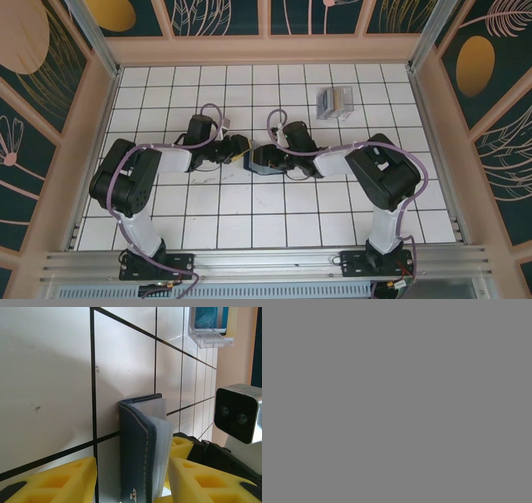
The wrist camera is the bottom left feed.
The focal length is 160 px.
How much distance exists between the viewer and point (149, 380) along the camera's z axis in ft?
0.62

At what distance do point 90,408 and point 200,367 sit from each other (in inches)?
13.83

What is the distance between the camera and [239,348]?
1.970 ft

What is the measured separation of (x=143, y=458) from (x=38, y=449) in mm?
63

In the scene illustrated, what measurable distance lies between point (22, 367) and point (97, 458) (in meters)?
0.08

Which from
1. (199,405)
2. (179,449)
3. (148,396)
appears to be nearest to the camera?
(179,449)

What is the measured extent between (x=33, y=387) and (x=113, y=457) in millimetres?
90

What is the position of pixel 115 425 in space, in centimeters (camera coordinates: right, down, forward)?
(-1.3, 1.7, 14.5)

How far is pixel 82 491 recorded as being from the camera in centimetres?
7.0

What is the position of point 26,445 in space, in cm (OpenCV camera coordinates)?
(-5.5, 2.1, 8.5)

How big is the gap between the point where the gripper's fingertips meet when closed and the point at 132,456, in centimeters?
3.1

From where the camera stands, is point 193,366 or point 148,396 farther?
point 193,366

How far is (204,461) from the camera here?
16.6 cm

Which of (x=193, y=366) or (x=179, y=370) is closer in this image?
(x=179, y=370)

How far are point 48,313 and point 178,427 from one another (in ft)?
0.84

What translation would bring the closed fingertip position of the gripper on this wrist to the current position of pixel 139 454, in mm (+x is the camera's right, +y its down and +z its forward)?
(5, -1, 17)

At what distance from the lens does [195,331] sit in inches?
11.57

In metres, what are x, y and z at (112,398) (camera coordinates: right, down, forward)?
(-0.016, -0.007, 0.138)

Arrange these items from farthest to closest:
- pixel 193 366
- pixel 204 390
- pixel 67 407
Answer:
pixel 204 390, pixel 193 366, pixel 67 407

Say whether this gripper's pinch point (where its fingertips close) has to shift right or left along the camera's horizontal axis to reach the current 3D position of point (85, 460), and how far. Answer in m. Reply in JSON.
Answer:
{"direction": "left", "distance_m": 0.025}

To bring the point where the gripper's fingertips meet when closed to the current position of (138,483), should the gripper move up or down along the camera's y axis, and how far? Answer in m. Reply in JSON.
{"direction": "down", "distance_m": 0.023}

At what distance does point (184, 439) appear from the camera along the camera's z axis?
169 millimetres

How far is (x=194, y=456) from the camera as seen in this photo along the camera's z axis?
165 mm

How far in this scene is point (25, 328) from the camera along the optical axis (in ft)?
0.27

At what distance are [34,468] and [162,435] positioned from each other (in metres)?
0.07

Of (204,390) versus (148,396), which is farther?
(204,390)

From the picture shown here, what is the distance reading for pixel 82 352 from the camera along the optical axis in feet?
0.36
